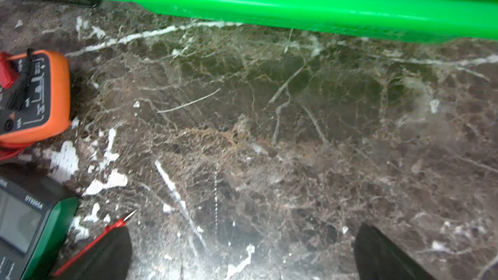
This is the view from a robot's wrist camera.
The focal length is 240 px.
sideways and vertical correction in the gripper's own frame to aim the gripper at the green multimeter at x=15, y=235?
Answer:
20.6 cm left, 10.7 cm down
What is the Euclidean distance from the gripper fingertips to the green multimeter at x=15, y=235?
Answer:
24.5 cm
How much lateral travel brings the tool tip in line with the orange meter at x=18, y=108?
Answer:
20.3 cm left
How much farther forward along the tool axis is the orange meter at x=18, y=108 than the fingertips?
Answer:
12.7 cm
